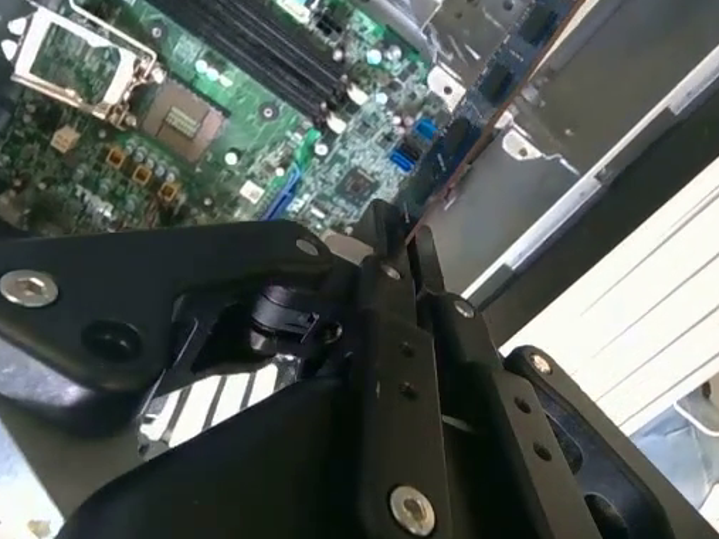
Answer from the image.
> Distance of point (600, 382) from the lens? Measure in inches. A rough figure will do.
19
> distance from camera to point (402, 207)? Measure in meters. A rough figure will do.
0.15
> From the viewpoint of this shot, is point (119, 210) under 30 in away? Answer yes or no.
Yes
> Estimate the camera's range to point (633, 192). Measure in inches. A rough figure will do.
7
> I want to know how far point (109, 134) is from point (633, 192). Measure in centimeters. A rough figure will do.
30
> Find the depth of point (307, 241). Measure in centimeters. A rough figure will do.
12
